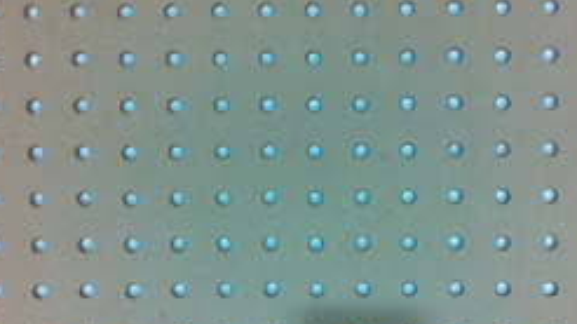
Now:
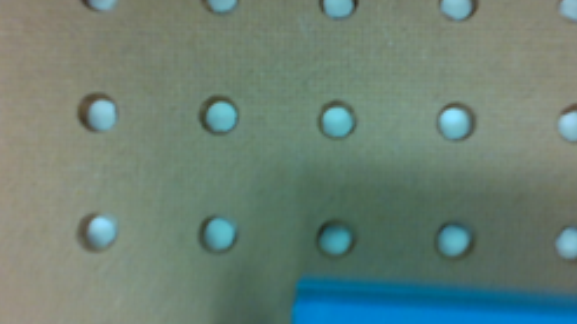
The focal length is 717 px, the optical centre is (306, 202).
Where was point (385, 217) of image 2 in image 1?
out of view
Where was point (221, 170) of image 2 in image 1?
[272, 309]
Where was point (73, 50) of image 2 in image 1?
[215, 265]
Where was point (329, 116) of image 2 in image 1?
[314, 287]
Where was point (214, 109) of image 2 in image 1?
[269, 285]
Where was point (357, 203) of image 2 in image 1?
[325, 321]
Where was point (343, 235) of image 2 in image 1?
out of view
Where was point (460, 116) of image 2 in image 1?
[365, 286]
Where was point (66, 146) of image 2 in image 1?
[213, 302]
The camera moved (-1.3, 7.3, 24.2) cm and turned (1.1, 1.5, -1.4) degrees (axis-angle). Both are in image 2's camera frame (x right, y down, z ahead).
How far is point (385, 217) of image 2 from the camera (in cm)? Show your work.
In image 1: out of view, so can't triangulate
Depth ≈ 15.3 cm
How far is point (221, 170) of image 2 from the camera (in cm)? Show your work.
In image 1: (272, 309)
Lens distortion: small
With the camera's turn undone = (272, 309) rotated by (-1.1, -1.5, 1.4) degrees = (250, 322)
Disparity in y = 322 − 170 = 152 px
Pixels from centre = 322 − 202 = 120 px
Depth = (focal length × move down − pixels from centre × move ahead) ÷ disparity = (717 × 7.3 − 120 × 24.2) ÷ 152 = (5234.1 − 2904) ÷ 152 = 2330.1 ÷ 152 = 15.3 cm
